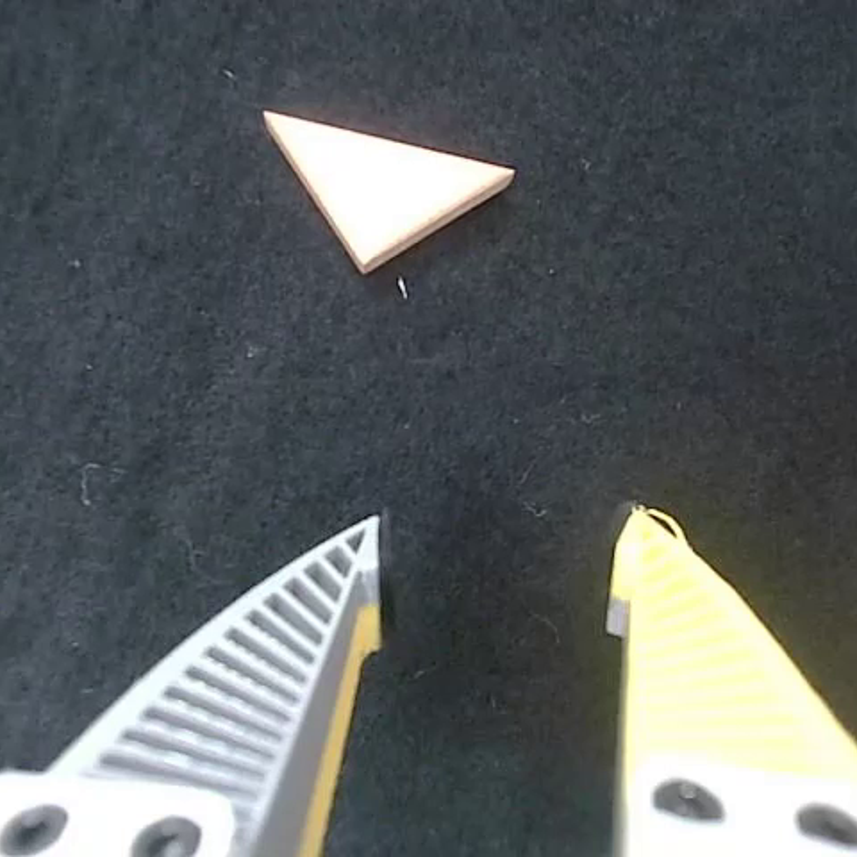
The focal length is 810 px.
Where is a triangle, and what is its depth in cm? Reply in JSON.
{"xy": [388, 179], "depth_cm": 15.5}
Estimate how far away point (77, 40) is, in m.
0.164
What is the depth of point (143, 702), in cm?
9.2
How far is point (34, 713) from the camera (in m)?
0.147
